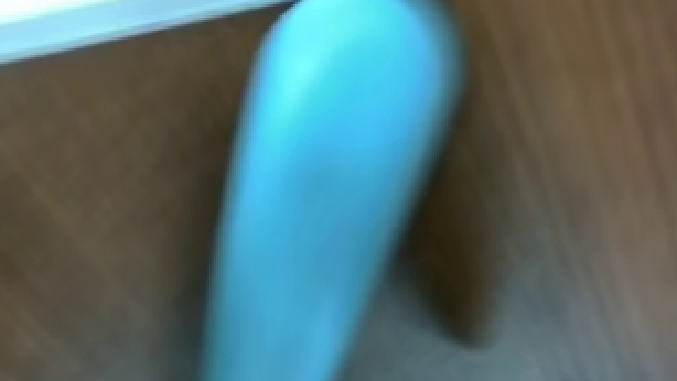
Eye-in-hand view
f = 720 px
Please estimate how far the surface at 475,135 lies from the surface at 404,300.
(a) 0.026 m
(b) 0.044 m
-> a
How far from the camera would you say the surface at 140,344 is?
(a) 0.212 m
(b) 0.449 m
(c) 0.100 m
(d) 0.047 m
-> c
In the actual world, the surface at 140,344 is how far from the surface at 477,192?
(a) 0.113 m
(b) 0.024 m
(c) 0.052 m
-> c
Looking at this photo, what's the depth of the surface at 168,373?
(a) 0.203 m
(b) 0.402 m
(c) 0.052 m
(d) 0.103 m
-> d
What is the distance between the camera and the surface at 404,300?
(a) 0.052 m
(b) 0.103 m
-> b
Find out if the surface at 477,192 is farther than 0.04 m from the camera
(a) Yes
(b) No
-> a
